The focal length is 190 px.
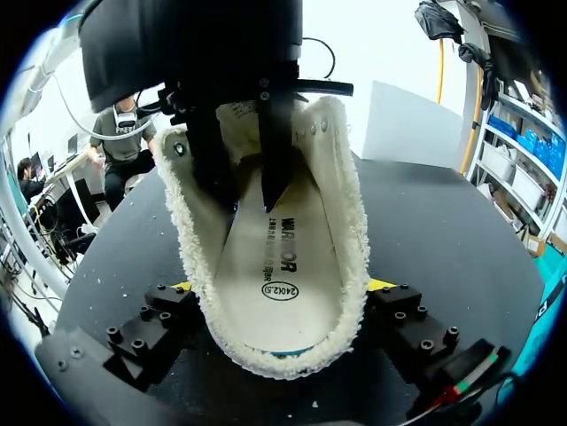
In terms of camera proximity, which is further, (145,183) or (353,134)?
(353,134)

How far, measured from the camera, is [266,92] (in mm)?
85

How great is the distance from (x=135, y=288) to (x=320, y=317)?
0.441ft

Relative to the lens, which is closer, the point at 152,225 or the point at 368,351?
the point at 368,351

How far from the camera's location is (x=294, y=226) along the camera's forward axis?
120mm

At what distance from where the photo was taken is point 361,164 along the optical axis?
277 mm

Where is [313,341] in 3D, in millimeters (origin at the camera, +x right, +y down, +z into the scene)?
(11, 52, 61)

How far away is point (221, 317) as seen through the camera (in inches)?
2.45

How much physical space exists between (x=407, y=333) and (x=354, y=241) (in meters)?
0.04

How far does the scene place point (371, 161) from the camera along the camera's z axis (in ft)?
0.96

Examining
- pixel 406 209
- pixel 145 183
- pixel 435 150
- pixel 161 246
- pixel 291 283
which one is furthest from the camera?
pixel 435 150

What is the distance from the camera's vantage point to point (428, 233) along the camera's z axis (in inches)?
5.95

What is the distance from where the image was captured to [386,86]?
21.7 cm

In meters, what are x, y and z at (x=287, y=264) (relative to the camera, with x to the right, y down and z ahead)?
(0.001, 0.029, 0.099)

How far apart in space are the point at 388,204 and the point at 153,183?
0.32m

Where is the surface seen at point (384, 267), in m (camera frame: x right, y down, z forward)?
(0.077, 0.044, 0.125)

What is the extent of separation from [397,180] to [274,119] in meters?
0.22

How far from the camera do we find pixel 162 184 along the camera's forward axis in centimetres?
22.7

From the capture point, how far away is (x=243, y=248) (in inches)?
4.21

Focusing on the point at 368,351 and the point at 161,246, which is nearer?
the point at 368,351

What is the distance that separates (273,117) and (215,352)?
13.7 centimetres

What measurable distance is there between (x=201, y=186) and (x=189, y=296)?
7.8 cm

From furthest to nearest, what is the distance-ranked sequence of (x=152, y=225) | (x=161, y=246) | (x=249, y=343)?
(x=152, y=225)
(x=161, y=246)
(x=249, y=343)
